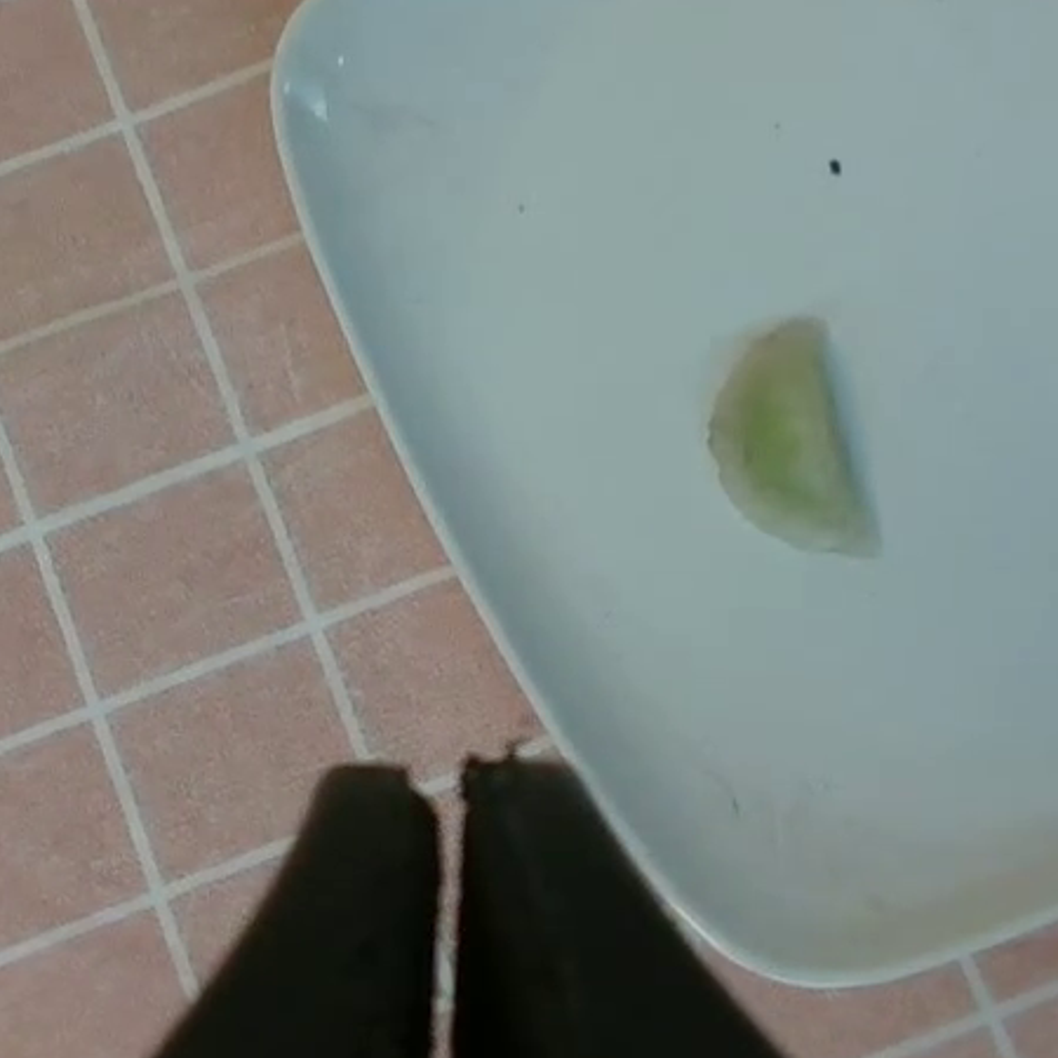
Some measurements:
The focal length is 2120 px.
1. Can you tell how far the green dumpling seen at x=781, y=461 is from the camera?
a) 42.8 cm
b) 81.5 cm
a
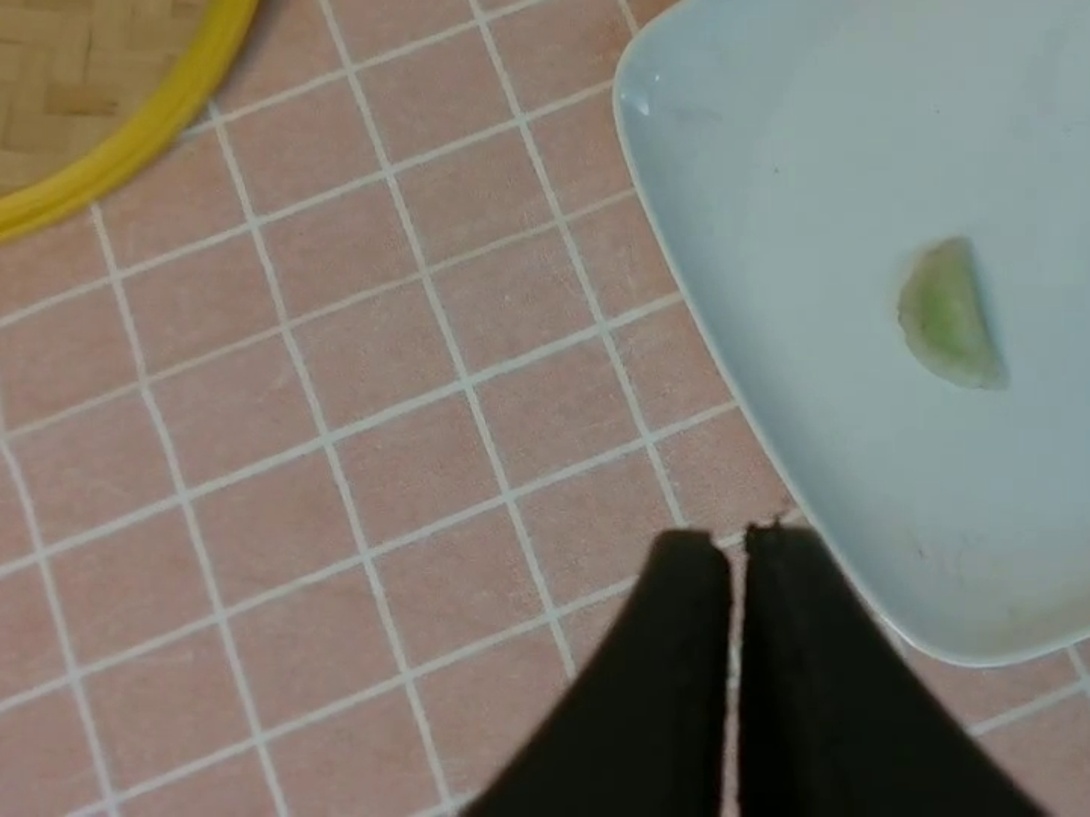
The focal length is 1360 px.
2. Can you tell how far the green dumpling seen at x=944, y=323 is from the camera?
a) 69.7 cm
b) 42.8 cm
b
